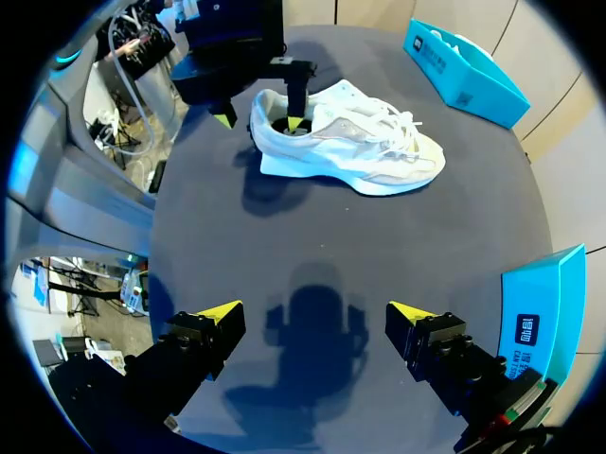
distance from camera to the dark grey table @ x=312, y=237? No need to be exact. -> About 269 millimeters.
Let me know the depth of point x=292, y=334. No need to be exact. -> It's roughly 239 millimeters from the lens.
Depth to point x=245, y=242, please. No need to be exact. -> About 269 millimeters.
Which one's nearer, point x=205, y=113 or point x=249, y=294? -> That's point x=249, y=294.
In three-dimensional space, how far apart are the dark grey table @ x=312, y=237 and point x=249, y=294? No need to be exact. -> That's roughly 117 millimeters.
Work out how far point x=225, y=212 is from the camera's viewpoint. No need to be exact. -> 281 millimeters.
